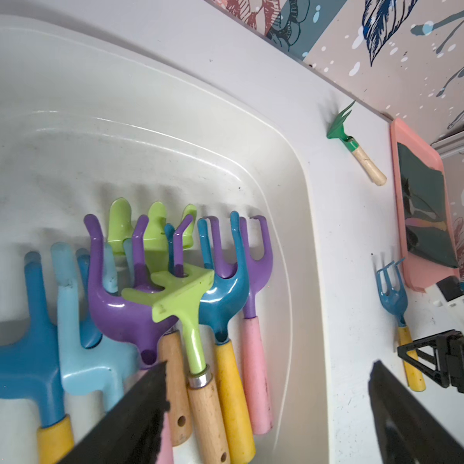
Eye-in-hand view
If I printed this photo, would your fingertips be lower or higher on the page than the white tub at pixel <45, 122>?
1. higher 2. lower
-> 2
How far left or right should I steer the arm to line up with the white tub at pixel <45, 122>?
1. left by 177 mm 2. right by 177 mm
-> 1
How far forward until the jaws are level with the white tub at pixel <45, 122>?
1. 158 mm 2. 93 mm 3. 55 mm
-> 1
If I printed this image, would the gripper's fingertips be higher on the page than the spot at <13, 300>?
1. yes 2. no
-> 2
